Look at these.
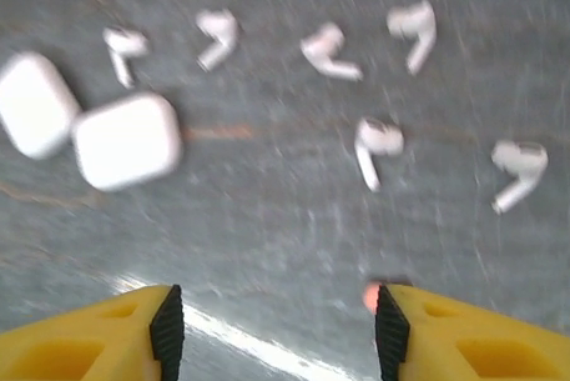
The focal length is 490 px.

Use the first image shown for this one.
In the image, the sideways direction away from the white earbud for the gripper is left.
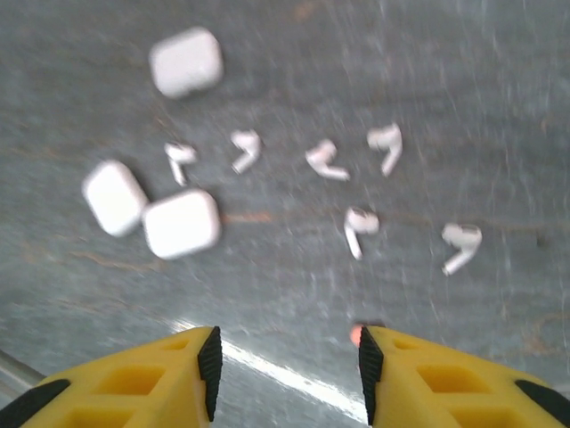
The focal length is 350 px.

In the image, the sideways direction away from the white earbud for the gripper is left.
